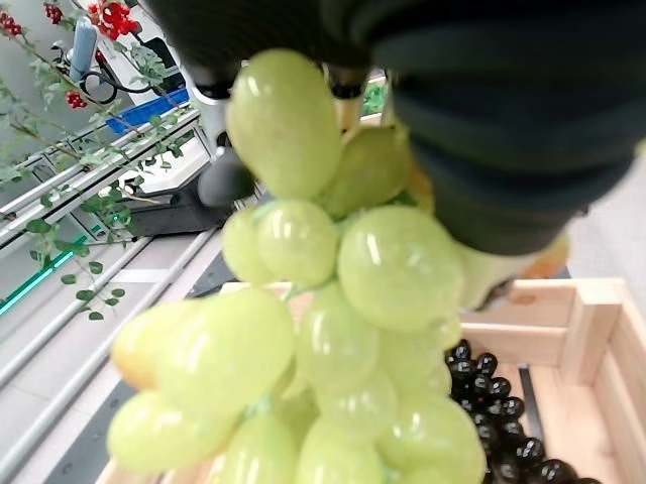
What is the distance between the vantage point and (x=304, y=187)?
0.269ft

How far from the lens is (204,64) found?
0.09 m

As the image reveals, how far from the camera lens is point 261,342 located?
7.4 cm

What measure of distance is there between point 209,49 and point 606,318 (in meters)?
0.31

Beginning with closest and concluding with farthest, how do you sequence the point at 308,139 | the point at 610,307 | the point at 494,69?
the point at 494,69
the point at 308,139
the point at 610,307

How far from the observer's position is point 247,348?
0.07 metres

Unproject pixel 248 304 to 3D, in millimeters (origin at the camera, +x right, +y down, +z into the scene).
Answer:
(-20, 11, 77)

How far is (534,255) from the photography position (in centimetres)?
7.8

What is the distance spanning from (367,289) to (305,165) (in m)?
0.04

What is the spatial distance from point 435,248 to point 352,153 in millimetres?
36

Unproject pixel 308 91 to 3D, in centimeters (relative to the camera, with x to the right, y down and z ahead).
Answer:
(-0.5, -3.8, 7.2)

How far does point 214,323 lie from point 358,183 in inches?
2.02

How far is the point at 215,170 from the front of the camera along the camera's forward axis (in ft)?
0.40

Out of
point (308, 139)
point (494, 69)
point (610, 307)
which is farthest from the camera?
point (610, 307)

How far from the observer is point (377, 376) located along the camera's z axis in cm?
7.9

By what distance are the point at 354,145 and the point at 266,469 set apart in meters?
0.09

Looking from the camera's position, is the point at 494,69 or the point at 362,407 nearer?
the point at 494,69

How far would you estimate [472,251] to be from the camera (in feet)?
0.25

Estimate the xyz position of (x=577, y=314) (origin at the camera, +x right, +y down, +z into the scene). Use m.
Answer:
(0.201, 0.044, 0.257)

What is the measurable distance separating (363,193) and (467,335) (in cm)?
28.3

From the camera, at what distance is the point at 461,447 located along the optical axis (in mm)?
85

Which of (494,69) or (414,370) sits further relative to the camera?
(414,370)

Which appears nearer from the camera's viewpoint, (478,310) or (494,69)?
(494,69)
